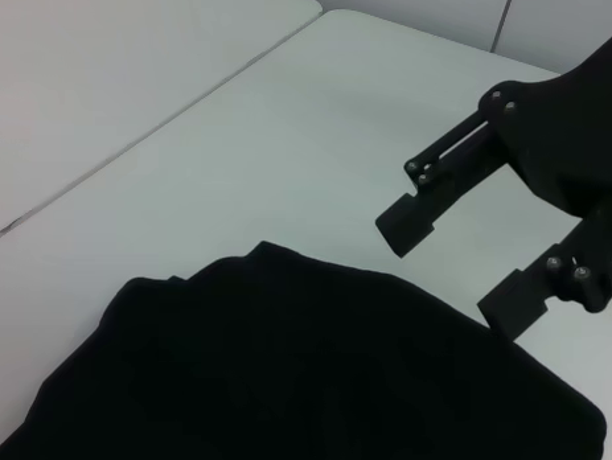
For the spot at pixel (x=188, y=40) versus the spot at pixel (x=542, y=143), the deeper object is the spot at pixel (x=188, y=40).
The actual distance between the spot at pixel (x=205, y=165) and the spot at pixel (x=590, y=376) is close to 26 cm.
The spot at pixel (x=65, y=278) appears at a camera distance of 41 cm.
